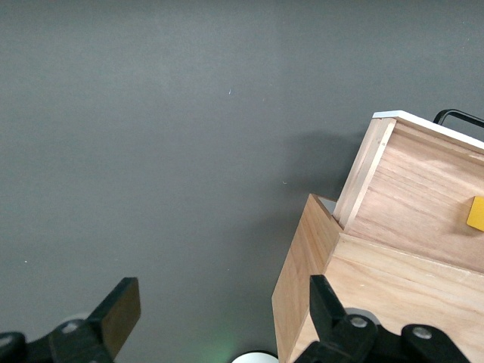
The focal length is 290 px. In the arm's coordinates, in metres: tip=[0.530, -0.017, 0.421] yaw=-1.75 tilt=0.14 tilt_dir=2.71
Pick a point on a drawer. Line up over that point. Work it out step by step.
Drawer: pixel (411, 200)
Going straight down, the gripper lands at: (246, 168)
Error right in the picture ≈ 0.269 m
Error up in the picture ≈ -0.037 m
Picture right, in the arm's axes = (cos(yaw), sin(yaw)) = (cos(-1.75), sin(-1.75)) = (-0.178, -0.984)
Picture up, in the arm's axes = (-sin(yaw), cos(yaw)) = (0.984, -0.178)
Move = error right × picture right + error up × picture up = 0.269 × (-0.178, -0.984) + (-0.037) × (0.984, -0.178) = (-0.084, -0.258) m
Goal = tip + move = (0.530, -0.017) + (-0.084, -0.258) = (0.446, -0.275) m
Length of the move = √((-0.084)² + (-0.258)²) = 0.271 m
Lined up to begin with (within 0.02 m)? 0.271 ≥ 0.02, so no
